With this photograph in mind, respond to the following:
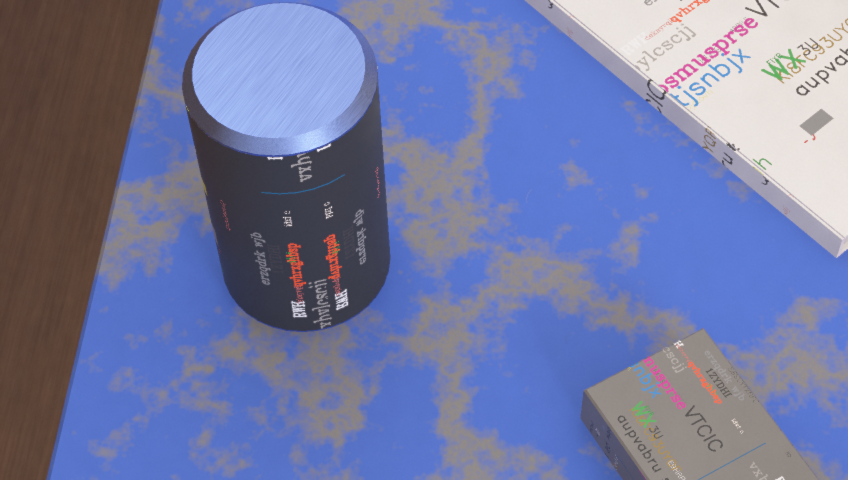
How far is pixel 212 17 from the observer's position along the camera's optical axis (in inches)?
29.62

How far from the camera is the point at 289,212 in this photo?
0.59 m

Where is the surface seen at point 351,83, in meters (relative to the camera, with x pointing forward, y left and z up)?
(0.575, 0.024, 0.052)

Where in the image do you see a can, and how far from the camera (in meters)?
[291,162], 0.568 meters

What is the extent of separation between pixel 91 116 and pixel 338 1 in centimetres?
80.9

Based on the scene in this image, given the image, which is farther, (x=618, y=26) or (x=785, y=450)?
(x=618, y=26)

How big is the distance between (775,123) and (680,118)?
39 millimetres

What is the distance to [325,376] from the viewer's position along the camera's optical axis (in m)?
0.65

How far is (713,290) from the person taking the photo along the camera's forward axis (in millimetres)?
670

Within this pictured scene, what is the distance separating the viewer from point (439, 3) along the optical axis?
75.4 cm

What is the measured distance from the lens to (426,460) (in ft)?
2.08

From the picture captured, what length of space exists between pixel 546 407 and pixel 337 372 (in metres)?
0.08

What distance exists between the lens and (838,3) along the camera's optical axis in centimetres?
73.1

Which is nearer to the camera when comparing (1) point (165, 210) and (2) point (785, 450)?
(2) point (785, 450)

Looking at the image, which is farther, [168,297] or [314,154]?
[168,297]

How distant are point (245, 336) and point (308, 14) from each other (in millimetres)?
138

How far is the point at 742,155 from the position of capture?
69.0 centimetres

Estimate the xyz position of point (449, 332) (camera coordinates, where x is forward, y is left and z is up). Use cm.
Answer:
(66.3, -1.0, -3.5)
